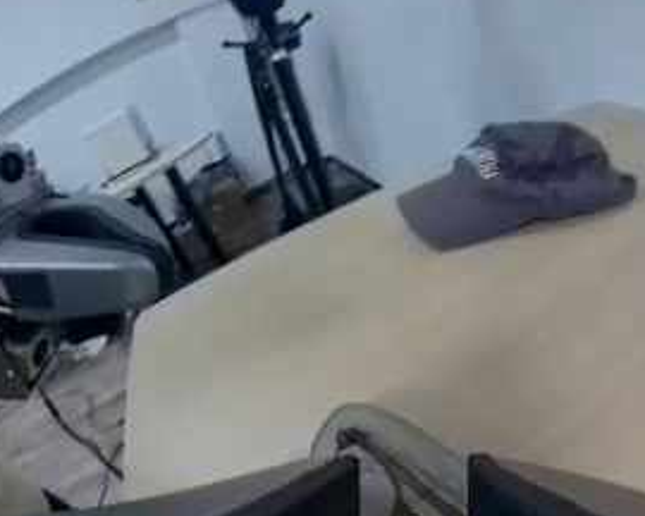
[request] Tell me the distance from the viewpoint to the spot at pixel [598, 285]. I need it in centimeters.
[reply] 29.0
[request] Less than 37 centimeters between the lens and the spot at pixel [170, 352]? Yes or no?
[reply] no
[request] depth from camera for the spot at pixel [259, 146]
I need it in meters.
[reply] 2.989
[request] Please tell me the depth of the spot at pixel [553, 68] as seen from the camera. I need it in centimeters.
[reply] 78.8
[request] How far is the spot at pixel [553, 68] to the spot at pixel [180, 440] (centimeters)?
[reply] 112.1
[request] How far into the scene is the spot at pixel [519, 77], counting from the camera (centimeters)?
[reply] 92.1
